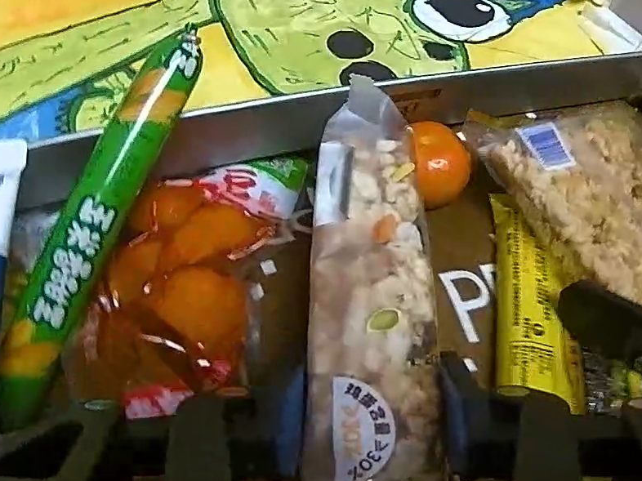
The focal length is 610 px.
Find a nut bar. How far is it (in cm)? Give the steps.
Position in the image: (372, 307)
Edge pixels: (309, 310), (435, 302)
Span in the image = √((435 − 309)² + (310 − 302)²) = 126 px
Actual span ≈ 3.2 cm
Distance from the camera = focal length × actual span ÷ span in the image = 610 × 3.2 ÷ 126 = 15.5 cm
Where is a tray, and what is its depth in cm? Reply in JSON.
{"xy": [573, 83], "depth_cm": 24.9}
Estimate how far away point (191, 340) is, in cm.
15.7
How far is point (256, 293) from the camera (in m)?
0.19
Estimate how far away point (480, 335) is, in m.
0.19
